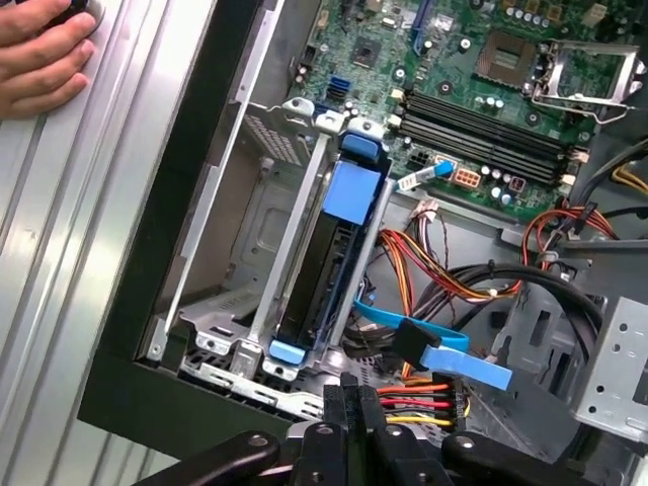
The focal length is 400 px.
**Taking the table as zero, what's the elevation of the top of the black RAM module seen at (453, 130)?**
1.9 centimeters

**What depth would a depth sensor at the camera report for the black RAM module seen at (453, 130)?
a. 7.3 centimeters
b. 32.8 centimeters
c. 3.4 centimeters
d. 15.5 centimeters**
b

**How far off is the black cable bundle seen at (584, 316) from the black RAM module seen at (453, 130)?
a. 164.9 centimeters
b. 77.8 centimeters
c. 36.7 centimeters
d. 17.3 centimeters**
d

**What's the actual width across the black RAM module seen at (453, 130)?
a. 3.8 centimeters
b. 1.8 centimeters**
a

